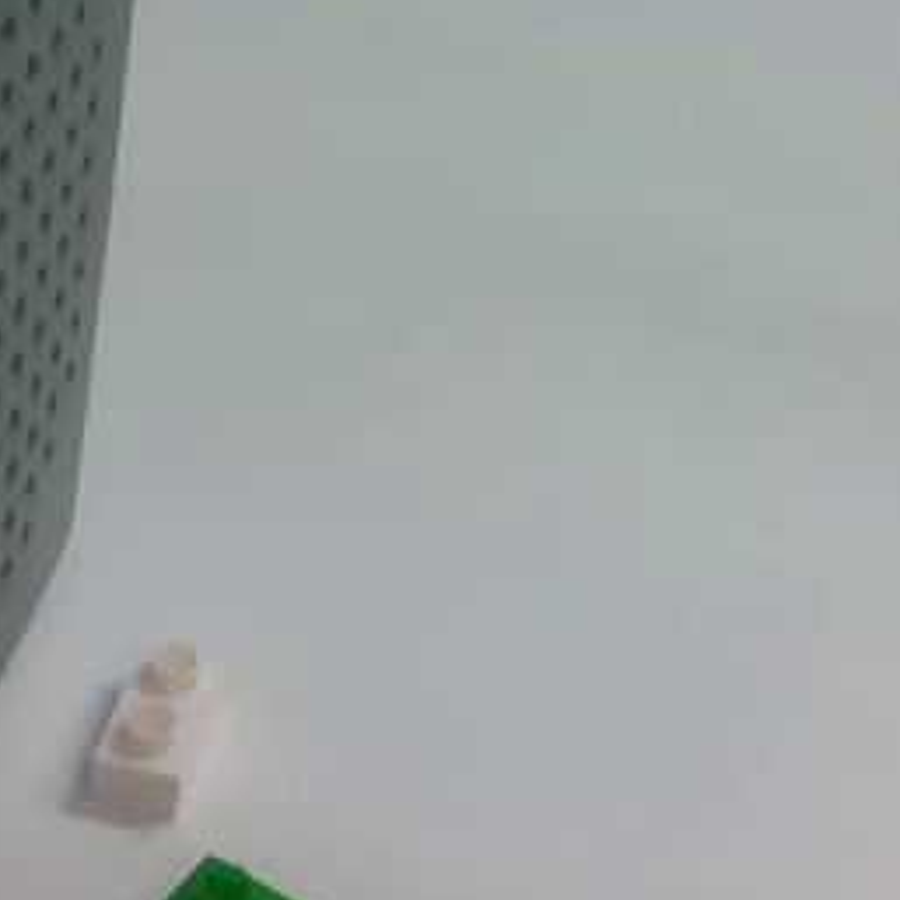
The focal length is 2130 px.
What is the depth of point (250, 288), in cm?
50.1
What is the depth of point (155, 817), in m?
0.356
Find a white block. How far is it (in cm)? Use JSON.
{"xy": [162, 730], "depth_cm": 36.2}
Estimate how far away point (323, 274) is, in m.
0.510
